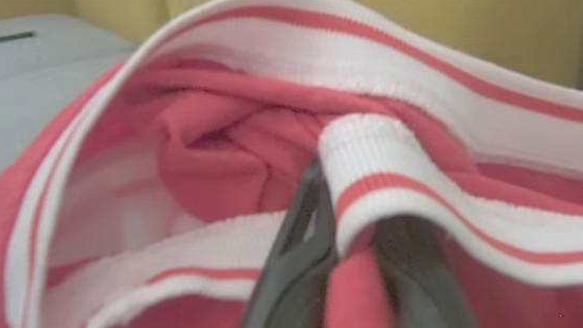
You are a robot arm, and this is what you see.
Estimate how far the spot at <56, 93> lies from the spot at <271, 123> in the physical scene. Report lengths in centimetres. Roughly 114.8 centimeters.
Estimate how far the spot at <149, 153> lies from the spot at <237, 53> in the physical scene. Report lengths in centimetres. Roughly 3.0 centimeters.
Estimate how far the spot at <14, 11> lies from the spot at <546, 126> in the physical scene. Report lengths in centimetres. Roughly 283.0 centimeters.
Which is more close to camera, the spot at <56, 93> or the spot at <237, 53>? The spot at <237, 53> is the nearer one.
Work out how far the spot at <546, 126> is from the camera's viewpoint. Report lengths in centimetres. Maybe 11.5 centimeters.
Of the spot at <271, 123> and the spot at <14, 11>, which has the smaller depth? The spot at <271, 123> is closer.
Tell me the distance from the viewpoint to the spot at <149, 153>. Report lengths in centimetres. Roughly 12.2 centimeters from the viewpoint.
